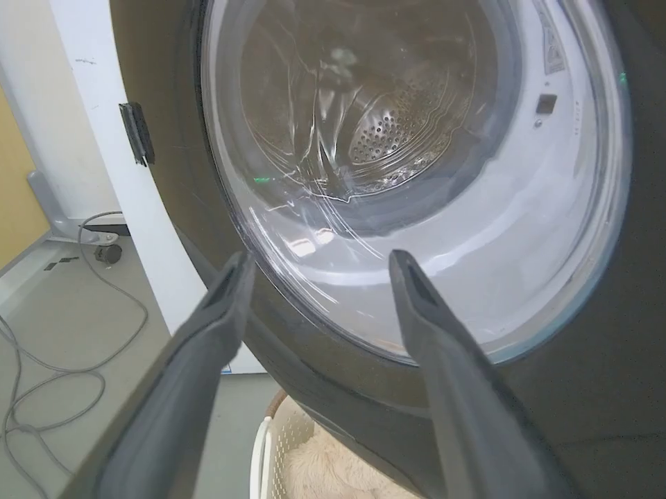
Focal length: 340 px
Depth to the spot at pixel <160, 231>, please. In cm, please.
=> roughly 42.7 cm
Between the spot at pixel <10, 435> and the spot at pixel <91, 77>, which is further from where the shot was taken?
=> the spot at pixel <10, 435>
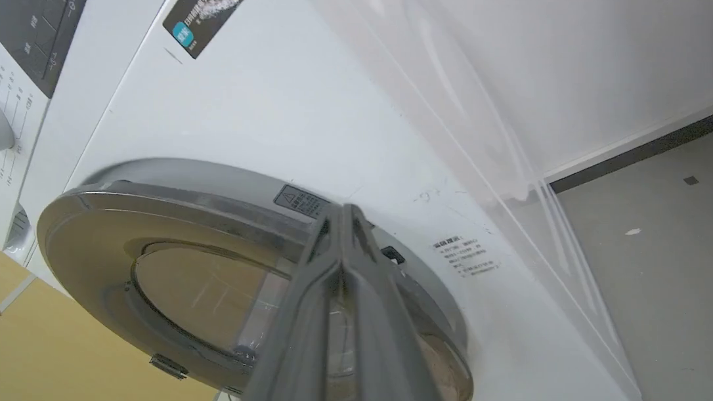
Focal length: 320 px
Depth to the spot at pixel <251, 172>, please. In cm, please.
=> roughly 22.7 cm
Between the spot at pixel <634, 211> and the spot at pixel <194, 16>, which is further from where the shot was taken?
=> the spot at pixel <634, 211>
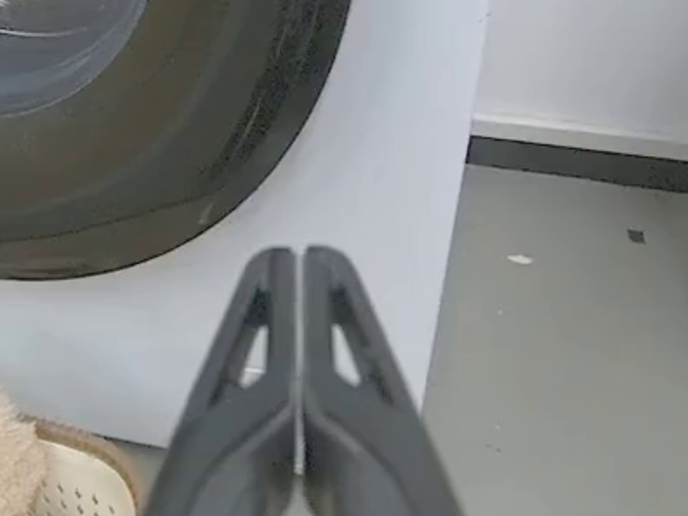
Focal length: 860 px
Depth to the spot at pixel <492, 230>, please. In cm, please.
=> roughly 96.3 cm
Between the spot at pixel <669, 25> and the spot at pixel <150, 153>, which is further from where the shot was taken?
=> the spot at pixel <669, 25>
